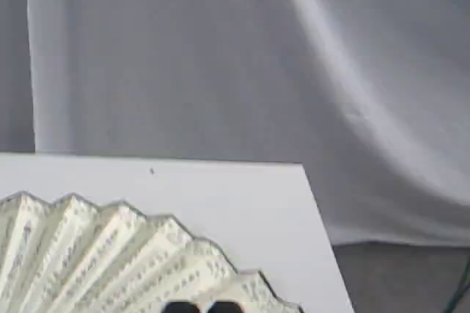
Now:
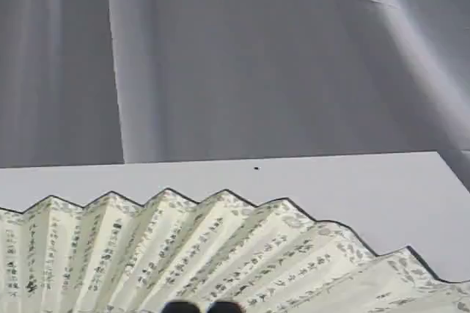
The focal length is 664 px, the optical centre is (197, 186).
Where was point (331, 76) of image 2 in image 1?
[237, 36]
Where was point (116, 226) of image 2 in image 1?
[26, 229]
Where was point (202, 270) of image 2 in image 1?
[96, 283]
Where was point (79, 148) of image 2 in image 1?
out of view
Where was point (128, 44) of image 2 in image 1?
out of view
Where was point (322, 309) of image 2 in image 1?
out of view
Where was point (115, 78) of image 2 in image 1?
[29, 17]
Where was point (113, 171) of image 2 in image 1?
[24, 163]
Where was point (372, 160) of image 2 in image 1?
[248, 172]
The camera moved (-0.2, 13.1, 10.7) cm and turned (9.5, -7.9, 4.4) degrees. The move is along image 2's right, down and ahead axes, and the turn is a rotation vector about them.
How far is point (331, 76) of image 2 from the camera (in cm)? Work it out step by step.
Match in image 1: (237, 36)
Lens distortion: small
With the camera's turn undone = (237, 36) rotated by (-9.5, 7.9, -4.4) degrees = (321, 141)
Disparity in y = 141 − 76 = 65 px
Pixels from centre = 141 − 186 = -45 px
Depth = (focal length × move down − pixels from centre × move ahead) / disparity = (664 × 13.1 − (-45) × 10.7) / 65 = (8698.4 − (-481.5)) / 65 = 9179.9 / 65 = 141.2 cm
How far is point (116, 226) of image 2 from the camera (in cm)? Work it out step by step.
Match in image 1: (26, 229)
Lens distortion: small
With the camera's turn undone = (26, 229) rotated by (-9.5, 7.9, -4.4) degrees = (126, 349)
Disparity in y = 349 − 226 = 123 px
Pixels from centre = 349 − 186 = 163 px
Depth = (focal length × move down − pixels from centre × move ahead) / disparity = (664 × 13.1 − 163 × 10.7) / 123 = (8698.4 − 1744.1) / 123 = 6954.3 / 123 = 56.5 cm
